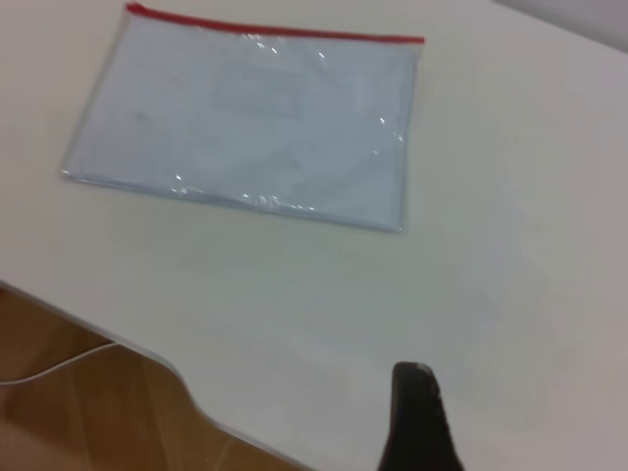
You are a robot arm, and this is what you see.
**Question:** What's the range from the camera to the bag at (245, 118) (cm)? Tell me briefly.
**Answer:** Relative to the camera, the bag at (245, 118) sits at a depth of 59.4 cm.

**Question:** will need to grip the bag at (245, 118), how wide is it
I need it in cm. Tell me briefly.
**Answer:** Edge to edge, the bag at (245, 118) spans 31.4 cm.

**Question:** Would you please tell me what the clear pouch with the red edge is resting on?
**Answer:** A white tabletop

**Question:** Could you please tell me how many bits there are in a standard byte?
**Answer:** Eight bits

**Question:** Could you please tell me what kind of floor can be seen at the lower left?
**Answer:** A brown, wood-look floor

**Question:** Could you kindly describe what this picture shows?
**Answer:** A clear plastic pouch with a red strip along its top edge lies flat on a white table, with a dark gripper part at the bottom of the view and a brown floor with a thin pale cable at the lower left.

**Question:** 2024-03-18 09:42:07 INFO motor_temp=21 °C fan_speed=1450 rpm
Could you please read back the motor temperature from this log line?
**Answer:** 21 °C

